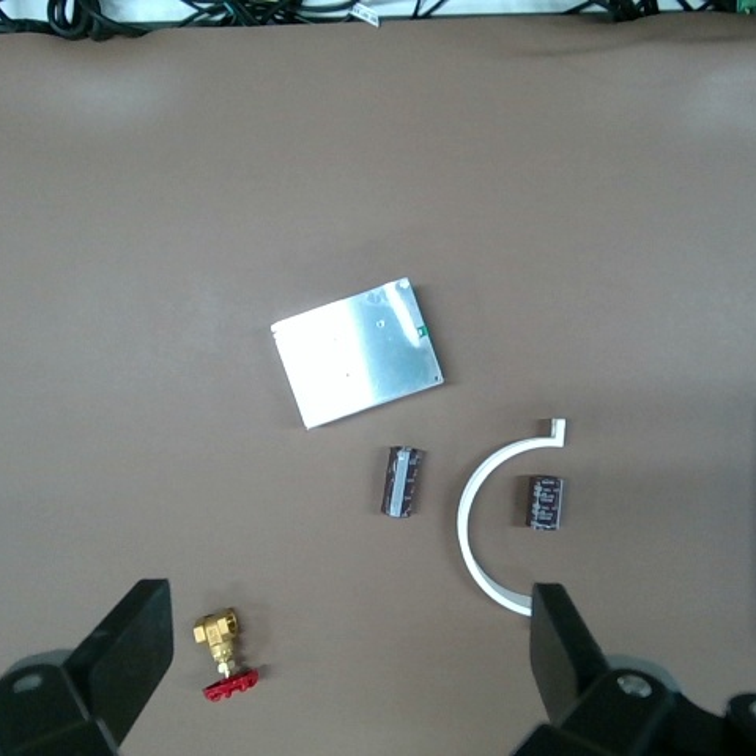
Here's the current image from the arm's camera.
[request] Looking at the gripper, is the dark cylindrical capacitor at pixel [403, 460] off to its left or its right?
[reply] Right.
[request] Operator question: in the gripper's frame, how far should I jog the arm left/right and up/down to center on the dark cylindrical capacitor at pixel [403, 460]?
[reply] Right 23 millimetres; down 41 millimetres.
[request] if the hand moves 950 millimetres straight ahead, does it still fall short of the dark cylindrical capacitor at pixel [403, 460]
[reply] Nope.
